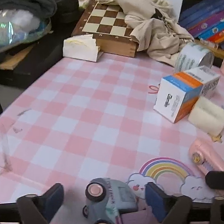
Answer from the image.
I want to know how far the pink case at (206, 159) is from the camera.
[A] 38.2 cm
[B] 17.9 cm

B

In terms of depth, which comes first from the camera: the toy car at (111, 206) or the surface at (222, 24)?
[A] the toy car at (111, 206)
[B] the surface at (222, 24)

A

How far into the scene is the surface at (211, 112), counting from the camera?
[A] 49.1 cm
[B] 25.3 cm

B

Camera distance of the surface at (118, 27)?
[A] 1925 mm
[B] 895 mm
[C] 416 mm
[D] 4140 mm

C

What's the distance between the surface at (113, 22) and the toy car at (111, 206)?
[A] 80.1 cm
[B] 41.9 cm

B

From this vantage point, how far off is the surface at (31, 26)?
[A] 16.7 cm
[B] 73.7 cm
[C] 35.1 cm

C

